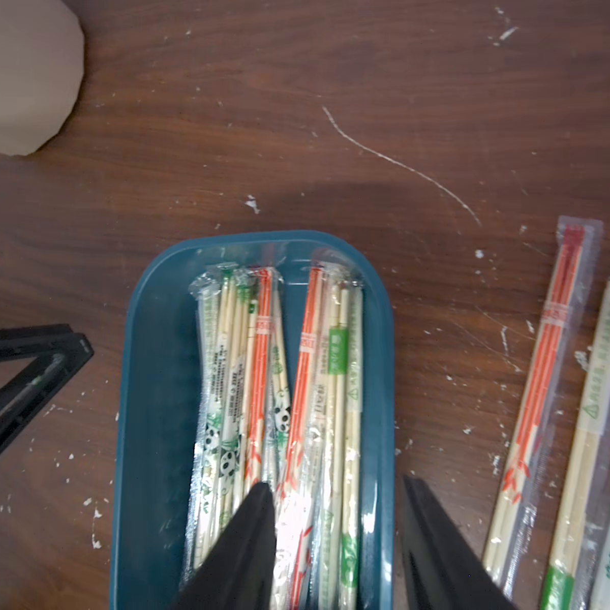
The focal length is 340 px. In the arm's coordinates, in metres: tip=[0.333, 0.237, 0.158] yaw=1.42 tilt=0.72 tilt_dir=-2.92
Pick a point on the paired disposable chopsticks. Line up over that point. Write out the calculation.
Paired disposable chopsticks: pixel (280, 370)
Spot straight below the gripper: (379, 449)
Offset right in the image ≈ -0.076 m
Offset up in the image ≈ 0.038 m
Image right, in the arm's axes = (cos(yaw), sin(yaw)) = (cos(1.42), sin(1.42)) = (0.150, 0.989)
Image up, in the arm's axes = (-sin(yaw), cos(yaw)) = (-0.989, 0.150)
Move = offset right × image right + offset up × image up = -0.076 × (0.150, 0.989) + 0.038 × (-0.989, 0.150) = (-0.049, -0.069) m
Target = tip + move = (0.333, 0.237) + (-0.049, -0.069) = (0.284, 0.168) m
Distance to move = √((-0.049)² + (-0.069)²) = 0.085 m
Lined up before moving (within 0.02 m)? 0.085 ≥ 0.02, so no
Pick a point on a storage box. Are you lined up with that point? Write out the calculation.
Storage box: pixel (160, 422)
Spot straight below the gripper: (379, 449)
Offset right in the image ≈ -0.155 m
Offset up in the image ≈ 0.004 m
Image right, in the arm's axes = (cos(yaw), sin(yaw)) = (cos(1.42), sin(1.42)) = (0.150, 0.989)
Image up, in the arm's axes = (-sin(yaw), cos(yaw)) = (-0.989, 0.150)
Move = offset right × image right + offset up × image up = -0.155 × (0.150, 0.989) + 0.004 × (-0.989, 0.150) = (-0.027, -0.153) m
Target = tip + move = (0.333, 0.237) + (-0.027, -0.153) = (0.306, 0.084) m
Distance to move = √((-0.027)² + (-0.153)²) = 0.155 m
Lined up (within 0.02 m)? 0.155 ≥ 0.02, so no
